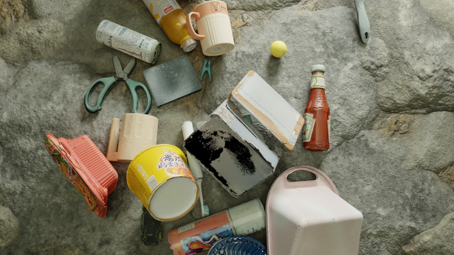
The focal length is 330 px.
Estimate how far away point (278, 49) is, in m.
0.781
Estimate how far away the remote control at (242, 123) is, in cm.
77.6
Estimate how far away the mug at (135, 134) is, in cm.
74.3
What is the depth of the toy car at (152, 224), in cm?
73.3
